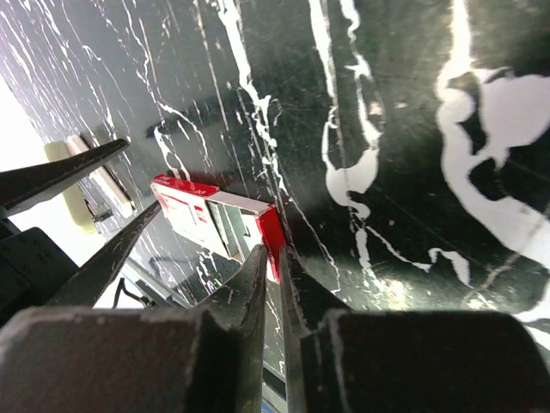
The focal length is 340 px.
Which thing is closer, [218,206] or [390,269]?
[390,269]

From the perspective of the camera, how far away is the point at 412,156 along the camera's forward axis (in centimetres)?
8.4

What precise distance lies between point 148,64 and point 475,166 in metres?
0.150

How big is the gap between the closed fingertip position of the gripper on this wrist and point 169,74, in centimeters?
9.3

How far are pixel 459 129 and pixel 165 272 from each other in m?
0.369

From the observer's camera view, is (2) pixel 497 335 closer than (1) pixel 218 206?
Yes

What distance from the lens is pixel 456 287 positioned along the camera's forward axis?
9.5 cm

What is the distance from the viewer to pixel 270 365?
272 millimetres

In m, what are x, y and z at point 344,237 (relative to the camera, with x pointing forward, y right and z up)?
(0.120, 0.023, -0.010)

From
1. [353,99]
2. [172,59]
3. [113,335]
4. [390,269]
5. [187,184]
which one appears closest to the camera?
[113,335]

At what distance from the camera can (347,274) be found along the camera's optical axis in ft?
0.428

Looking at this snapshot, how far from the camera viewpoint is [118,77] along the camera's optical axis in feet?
0.641

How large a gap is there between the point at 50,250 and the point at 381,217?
0.211 m

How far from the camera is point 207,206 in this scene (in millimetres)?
168

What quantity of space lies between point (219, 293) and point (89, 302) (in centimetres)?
12.0

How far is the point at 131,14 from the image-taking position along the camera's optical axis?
148 mm

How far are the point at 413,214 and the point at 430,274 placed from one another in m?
0.021

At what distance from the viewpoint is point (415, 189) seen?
0.089m

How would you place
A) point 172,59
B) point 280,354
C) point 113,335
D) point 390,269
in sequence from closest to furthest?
point 113,335 < point 390,269 < point 172,59 < point 280,354

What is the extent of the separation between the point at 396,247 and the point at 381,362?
0.074m

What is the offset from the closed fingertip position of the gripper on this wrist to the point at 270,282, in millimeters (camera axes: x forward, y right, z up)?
(37, -3, -21)

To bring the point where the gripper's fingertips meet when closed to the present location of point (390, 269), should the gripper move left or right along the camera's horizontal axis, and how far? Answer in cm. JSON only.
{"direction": "right", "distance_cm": 3.9}

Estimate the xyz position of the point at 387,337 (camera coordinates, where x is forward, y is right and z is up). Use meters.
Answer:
(0.035, 0.011, -0.013)

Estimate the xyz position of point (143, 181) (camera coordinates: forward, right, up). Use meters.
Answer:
(0.268, -0.108, 0.023)

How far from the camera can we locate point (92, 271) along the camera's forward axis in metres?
0.181

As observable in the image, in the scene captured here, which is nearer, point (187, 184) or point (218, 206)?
point (218, 206)

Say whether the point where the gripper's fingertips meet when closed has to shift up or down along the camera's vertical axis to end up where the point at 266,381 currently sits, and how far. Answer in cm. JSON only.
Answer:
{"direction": "down", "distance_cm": 13.4}
